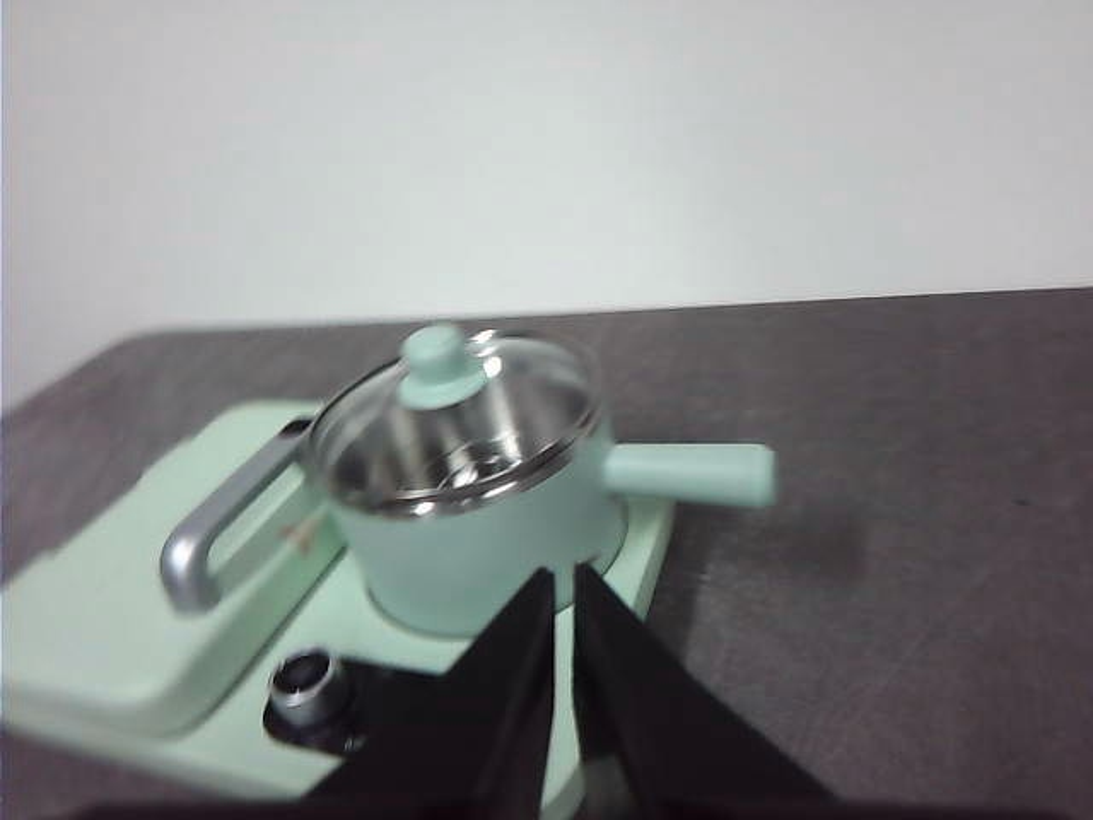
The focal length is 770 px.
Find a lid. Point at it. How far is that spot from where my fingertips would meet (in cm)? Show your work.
Where the fingertips would meet: at (566, 592), depth ≈ 12.3 cm
Lid: at (514, 422), depth ≈ 44.0 cm
Ahead = object depth - fingertip depth = 44.0 - 12.3 = 31.7 cm
Right of the fingertips ≈ -2.7 cm
Down from the fingertips ≈ -2.1 cm
Distance = √(ahead² + right² + down²) = √(31.7² + (-2.7)² + (-2.1)²) = 31.9 cm
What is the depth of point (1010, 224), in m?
0.666
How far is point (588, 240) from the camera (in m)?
0.803
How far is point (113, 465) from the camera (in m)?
0.739
